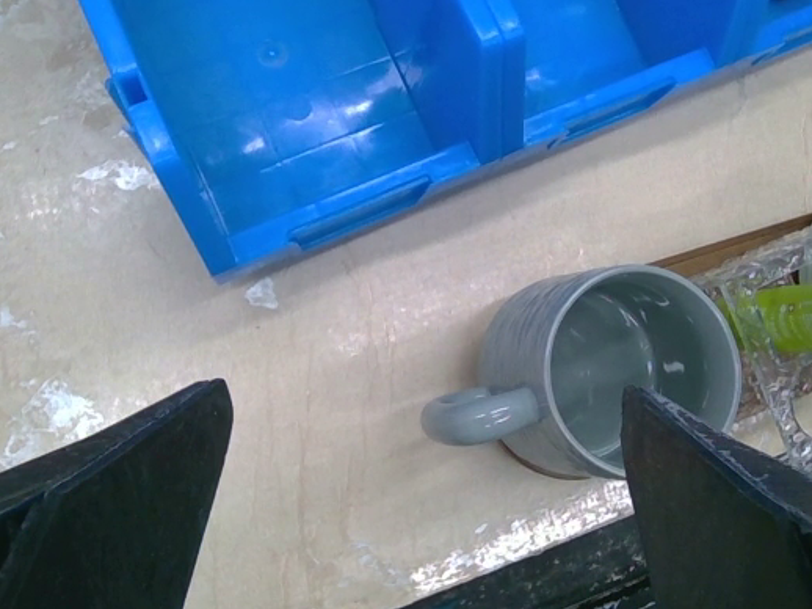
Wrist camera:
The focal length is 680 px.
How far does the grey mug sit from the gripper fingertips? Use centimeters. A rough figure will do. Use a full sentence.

From the end effector fingertips to the grey mug it is 23 cm.

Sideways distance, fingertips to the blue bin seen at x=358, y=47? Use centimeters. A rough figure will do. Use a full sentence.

The side offset from the fingertips to the blue bin seen at x=358, y=47 works out to 5 cm left.

